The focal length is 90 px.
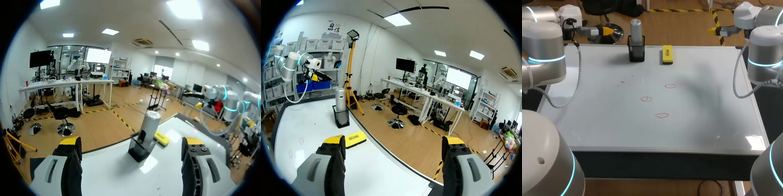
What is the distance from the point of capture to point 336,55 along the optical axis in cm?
145.6

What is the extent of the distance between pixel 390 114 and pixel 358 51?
2.121 metres

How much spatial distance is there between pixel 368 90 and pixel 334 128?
2.780 m

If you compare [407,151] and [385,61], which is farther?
[385,61]

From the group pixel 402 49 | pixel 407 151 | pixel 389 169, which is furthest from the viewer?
pixel 402 49

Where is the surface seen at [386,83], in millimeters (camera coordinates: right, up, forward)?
(-322, 700, 3530)

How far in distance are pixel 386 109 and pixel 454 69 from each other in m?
2.041

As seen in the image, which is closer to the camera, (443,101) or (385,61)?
(443,101)

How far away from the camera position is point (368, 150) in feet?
0.972

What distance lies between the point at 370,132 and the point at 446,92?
2.494 metres

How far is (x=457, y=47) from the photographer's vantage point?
7.277ft

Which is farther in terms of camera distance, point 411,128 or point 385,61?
point 385,61

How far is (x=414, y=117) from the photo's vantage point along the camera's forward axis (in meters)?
2.139

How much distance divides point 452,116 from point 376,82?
10.805 ft

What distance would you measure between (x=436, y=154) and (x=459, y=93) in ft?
4.636

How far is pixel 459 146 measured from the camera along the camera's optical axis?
6.5 cm

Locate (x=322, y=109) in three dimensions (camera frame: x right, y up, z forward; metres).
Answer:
(-0.502, -0.065, 0.449)

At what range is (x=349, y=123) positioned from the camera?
40.4 centimetres

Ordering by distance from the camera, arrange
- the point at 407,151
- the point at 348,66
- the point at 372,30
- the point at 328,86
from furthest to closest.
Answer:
the point at 372,30 → the point at 348,66 → the point at 328,86 → the point at 407,151

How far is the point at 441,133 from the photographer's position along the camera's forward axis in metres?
1.680

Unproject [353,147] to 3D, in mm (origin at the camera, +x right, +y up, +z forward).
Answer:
(-168, -195, 287)

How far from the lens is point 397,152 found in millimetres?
1122

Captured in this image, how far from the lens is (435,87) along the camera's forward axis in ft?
9.994
